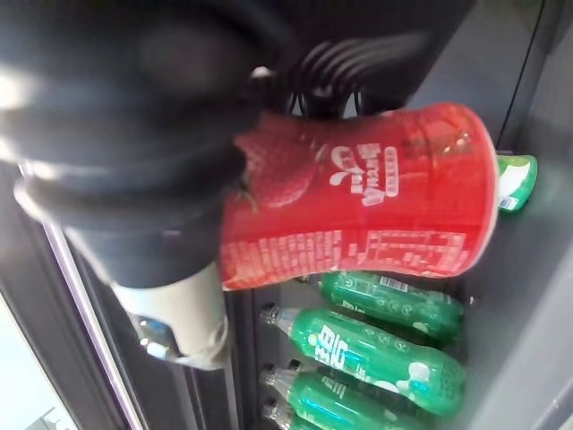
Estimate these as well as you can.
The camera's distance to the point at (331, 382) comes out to 37.6 cm.
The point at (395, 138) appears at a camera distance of 7.6 cm.
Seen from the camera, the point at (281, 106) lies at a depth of 8.3 cm.
